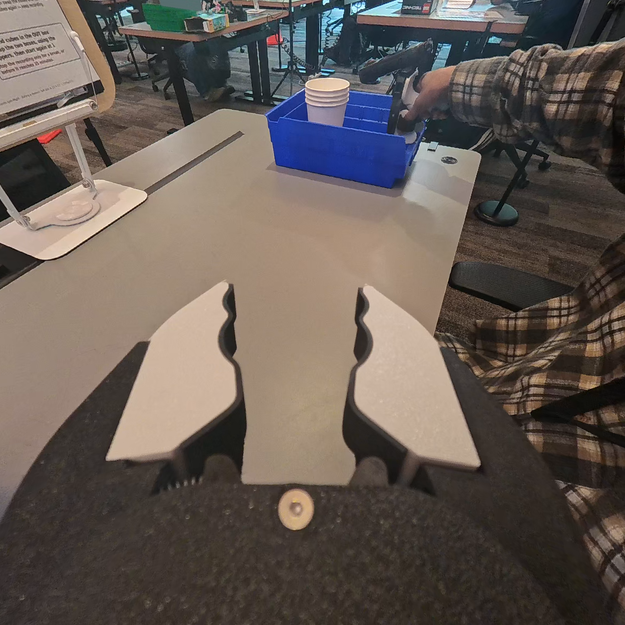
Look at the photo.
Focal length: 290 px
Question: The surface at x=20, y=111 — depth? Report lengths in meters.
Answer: 0.376 meters

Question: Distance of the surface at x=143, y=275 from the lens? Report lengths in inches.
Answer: 16.8 inches

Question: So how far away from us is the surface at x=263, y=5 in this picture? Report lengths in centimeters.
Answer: 256.4 centimeters

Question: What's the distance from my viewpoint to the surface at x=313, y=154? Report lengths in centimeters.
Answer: 59.5 centimeters

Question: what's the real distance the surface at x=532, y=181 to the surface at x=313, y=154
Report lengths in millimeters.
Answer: 2231 millimeters

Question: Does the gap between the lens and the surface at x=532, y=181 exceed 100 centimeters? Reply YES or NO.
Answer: YES

